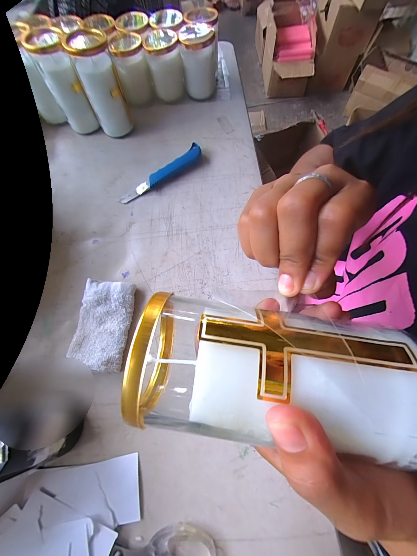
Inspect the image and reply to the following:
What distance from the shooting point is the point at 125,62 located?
0.432 metres

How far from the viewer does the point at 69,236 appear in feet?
1.280

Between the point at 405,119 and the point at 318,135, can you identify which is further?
the point at 318,135

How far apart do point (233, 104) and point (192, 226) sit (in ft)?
1.050

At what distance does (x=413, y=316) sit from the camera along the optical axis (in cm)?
18.1

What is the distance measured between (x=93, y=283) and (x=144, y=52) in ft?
1.452

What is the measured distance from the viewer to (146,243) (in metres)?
0.380

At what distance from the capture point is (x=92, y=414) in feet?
0.943

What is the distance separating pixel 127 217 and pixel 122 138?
0.198m

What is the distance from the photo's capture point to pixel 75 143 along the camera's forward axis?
18.71 inches

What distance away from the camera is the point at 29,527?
0.235 m

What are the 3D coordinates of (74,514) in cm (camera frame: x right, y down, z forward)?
(-14.2, 25.1, 24.1)

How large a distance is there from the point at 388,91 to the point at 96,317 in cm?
200.4

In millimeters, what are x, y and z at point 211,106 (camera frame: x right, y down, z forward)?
(6, -375, 498)

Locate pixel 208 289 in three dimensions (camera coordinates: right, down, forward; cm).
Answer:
(0.0, 1.8, 34.1)

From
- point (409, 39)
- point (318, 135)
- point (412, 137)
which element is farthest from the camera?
point (409, 39)

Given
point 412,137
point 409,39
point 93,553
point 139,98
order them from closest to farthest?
point 412,137 < point 93,553 < point 139,98 < point 409,39

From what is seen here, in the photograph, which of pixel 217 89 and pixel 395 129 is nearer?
pixel 395 129

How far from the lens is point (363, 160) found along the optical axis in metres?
0.258

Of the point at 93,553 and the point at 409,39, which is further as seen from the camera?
the point at 409,39

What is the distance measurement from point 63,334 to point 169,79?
1.710 feet

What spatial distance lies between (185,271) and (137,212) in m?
0.149

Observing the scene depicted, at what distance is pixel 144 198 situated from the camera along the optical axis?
41.5 cm
